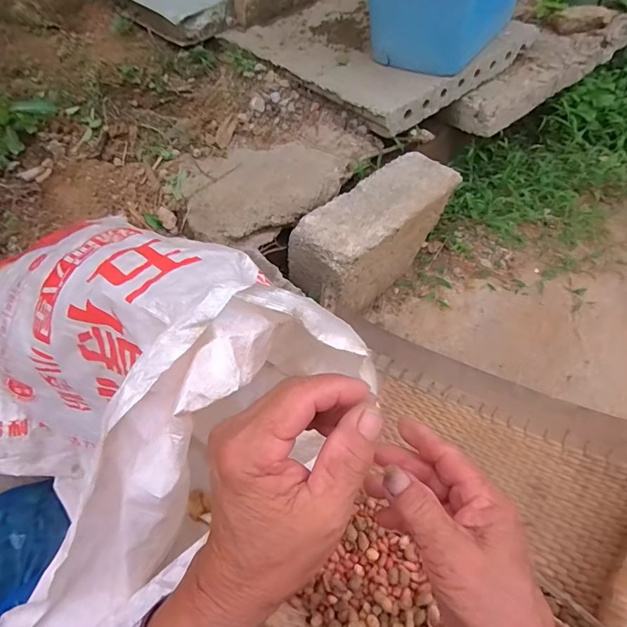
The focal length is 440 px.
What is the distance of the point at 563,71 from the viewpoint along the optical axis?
103.9 centimetres

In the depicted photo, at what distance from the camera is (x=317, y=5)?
1.226 meters

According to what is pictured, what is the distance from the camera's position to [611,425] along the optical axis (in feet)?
1.821

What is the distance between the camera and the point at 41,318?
41.3cm

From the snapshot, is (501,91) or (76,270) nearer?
(76,270)

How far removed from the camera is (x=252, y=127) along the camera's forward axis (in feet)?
3.159

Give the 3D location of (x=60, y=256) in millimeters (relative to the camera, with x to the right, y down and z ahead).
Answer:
(-251, -56, 435)

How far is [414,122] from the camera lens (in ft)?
3.036

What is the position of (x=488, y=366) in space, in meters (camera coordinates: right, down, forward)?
(0.333, 0.101, 0.830)

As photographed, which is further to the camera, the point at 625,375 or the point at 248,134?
the point at 248,134

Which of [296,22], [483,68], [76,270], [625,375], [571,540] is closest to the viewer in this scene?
[76,270]

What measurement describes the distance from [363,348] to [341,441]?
0.171m

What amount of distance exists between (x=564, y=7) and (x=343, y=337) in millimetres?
1231

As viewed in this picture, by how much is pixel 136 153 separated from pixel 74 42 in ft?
2.267

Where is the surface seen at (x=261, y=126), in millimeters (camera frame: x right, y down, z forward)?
(-116, -414, 967)

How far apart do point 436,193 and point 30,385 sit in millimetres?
737

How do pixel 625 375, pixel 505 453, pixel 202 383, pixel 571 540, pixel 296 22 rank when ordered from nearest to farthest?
pixel 202 383 < pixel 571 540 < pixel 505 453 < pixel 625 375 < pixel 296 22

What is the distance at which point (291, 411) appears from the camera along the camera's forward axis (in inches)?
7.72

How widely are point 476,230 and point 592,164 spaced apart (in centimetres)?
34.9

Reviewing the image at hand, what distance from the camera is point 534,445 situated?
1.918 ft

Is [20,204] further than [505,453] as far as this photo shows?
Yes

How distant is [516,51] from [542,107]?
163mm

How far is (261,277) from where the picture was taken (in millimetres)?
415
